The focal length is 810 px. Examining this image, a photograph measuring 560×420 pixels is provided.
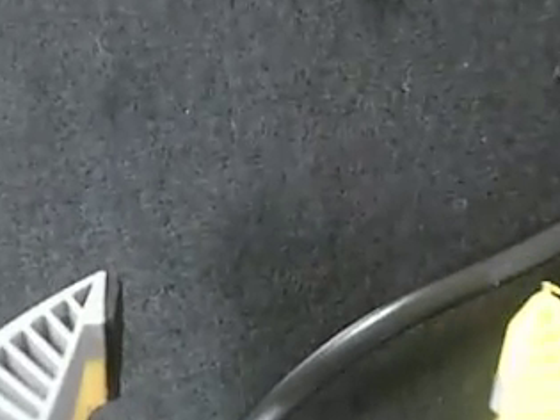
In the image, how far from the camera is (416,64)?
0.501 ft

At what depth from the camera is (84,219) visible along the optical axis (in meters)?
0.16

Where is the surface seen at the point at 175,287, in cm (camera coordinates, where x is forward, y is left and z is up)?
(15.4, 2.0, -1.5)

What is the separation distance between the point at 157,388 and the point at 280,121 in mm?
55

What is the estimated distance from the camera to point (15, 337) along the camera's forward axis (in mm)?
105

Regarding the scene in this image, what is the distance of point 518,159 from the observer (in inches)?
5.88

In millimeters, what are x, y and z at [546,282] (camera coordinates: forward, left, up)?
(147, -44, -12)

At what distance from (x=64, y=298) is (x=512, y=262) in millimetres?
76

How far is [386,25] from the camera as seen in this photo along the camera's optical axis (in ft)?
0.51

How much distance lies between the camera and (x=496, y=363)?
0.15m

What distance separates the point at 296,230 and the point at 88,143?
45 mm

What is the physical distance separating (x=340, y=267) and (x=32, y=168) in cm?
6.4

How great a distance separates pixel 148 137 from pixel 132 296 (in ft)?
0.10

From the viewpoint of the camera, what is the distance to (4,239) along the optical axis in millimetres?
159

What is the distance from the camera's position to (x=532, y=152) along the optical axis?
14.9cm

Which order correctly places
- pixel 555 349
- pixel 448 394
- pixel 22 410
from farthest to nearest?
1. pixel 448 394
2. pixel 555 349
3. pixel 22 410

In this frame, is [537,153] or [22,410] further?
[537,153]

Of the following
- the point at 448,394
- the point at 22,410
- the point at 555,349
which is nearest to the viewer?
the point at 22,410

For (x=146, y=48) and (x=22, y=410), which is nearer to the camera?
(x=22, y=410)

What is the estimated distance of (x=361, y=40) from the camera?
154mm

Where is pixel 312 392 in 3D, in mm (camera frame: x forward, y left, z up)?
(149, -5, -32)

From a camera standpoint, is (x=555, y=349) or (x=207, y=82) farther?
(x=207, y=82)

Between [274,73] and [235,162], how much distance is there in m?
0.02
